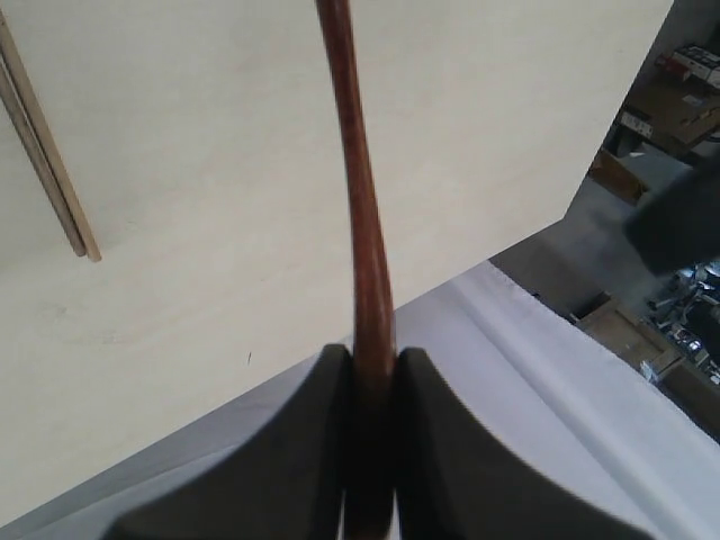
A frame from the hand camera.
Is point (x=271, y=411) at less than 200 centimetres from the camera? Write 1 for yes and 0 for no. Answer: 1
